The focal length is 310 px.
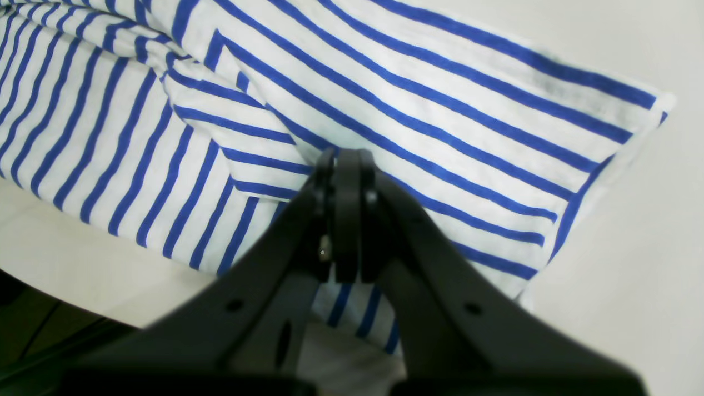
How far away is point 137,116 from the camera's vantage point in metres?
0.191

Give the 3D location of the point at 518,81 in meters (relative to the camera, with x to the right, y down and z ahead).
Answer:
(0.094, -0.065, 0.170)

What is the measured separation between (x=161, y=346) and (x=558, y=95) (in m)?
0.203

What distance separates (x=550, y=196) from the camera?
0.567 ft

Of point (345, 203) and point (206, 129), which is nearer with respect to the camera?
point (345, 203)

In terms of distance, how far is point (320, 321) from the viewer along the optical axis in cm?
18.6

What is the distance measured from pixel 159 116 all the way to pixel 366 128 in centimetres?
13.0

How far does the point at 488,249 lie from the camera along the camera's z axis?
17.3 cm

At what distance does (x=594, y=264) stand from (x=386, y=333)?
0.438 feet

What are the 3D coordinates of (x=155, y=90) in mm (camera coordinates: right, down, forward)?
(-122, -67, 189)

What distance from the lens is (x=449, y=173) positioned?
0.175 meters

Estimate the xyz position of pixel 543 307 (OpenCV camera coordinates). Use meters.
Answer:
(0.117, 0.067, 0.184)

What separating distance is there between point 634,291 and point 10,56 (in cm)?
42.5

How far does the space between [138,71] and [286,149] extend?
0.354ft

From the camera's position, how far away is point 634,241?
18.2cm

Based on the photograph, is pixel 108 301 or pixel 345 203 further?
pixel 108 301

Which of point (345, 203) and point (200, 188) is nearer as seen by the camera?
point (345, 203)

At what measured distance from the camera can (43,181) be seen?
193 millimetres

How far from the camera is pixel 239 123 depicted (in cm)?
18.1

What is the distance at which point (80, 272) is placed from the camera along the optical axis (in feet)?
0.648

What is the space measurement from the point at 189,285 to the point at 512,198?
0.203 meters
